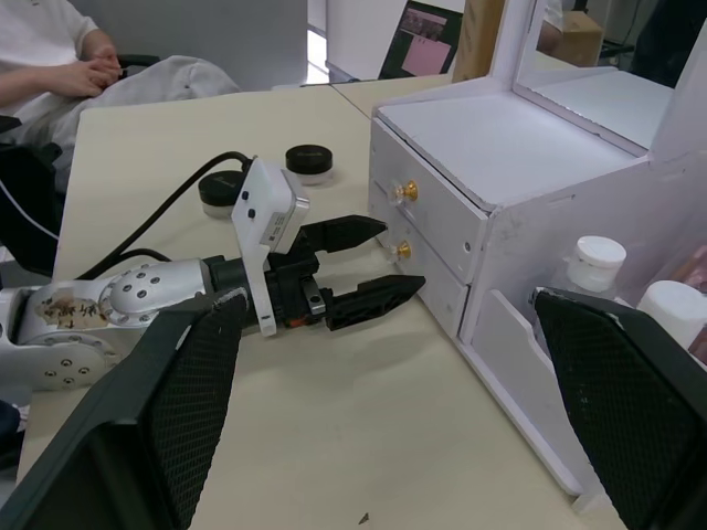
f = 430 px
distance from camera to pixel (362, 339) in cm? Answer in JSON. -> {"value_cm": 30.9}
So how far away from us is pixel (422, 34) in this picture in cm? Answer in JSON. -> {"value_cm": 105.6}
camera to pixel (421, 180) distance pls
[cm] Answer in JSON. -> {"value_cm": 28.7}
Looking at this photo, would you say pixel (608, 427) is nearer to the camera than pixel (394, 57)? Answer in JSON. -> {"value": true}
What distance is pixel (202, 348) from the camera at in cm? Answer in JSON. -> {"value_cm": 7.5}
